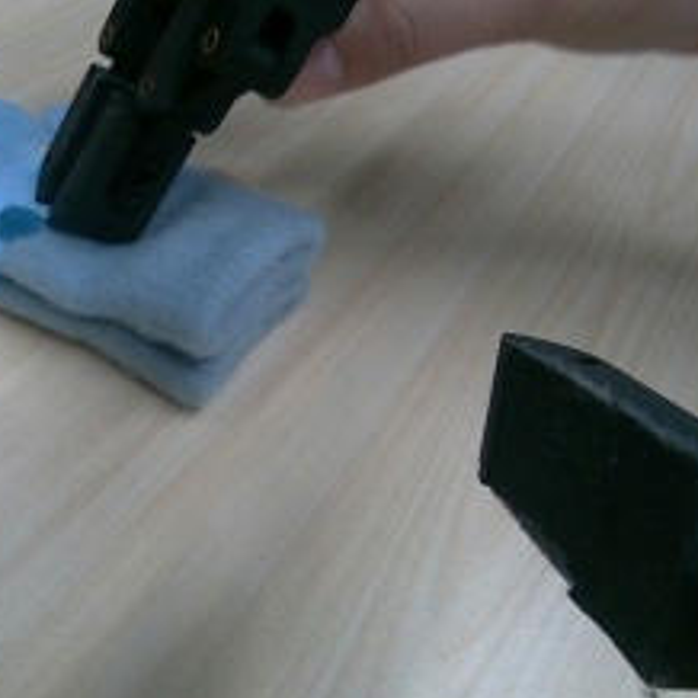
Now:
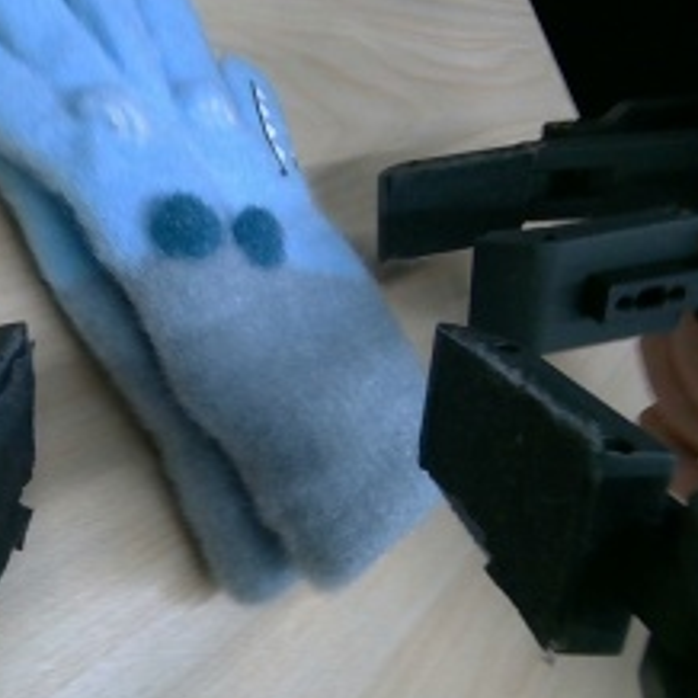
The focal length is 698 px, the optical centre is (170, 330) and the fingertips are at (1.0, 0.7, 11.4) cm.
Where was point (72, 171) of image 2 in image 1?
out of view
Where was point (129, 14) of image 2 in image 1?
out of view
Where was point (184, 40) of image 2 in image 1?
[8, 124]
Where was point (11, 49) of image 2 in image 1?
out of view
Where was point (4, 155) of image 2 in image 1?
out of view
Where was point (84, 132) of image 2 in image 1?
out of view
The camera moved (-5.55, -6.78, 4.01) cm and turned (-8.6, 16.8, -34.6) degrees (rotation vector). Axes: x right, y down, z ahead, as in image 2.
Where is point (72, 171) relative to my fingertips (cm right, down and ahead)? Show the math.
In image 1: out of view, so can't triangulate
Estimated depth ≈ 11.0 cm
Right of the camera = (x - centre x) · depth / focal length = (72 - 170) · 11.0 / 698 = -1.5 cm
Down from the camera = (y - centre y) · depth / focal length = (171 - 330) · 11.0 / 698 = -2.5 cm
From the fingertips = (right, down, depth) - fingertips = (-1.5, -2.5, 11.0) - (1.0, 0.7, 11.4) = (-2.5, -3.2, -0.4) cm
If I closed now, would that point be between the fingertips? no
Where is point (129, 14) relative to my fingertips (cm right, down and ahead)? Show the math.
In image 1: out of view, so can't triangulate
Estimated depth ≈ 14.0 cm
Right of the camera = (x - centre x) · depth / focal length = (129 - 170) · 14.0 / 698 = -0.8 cm
Down from the camera = (y - centre y) · depth / focal length = (14 - 330) · 14.0 / 698 = -6.3 cm
From the fingertips = (right, down, depth) - fingertips = (-0.8, -6.3, 14.0) - (1.0, 0.7, 11.4) = (-1.8, -7.0, 2.6) cm
If I closed now, would that point be between the fingertips? no
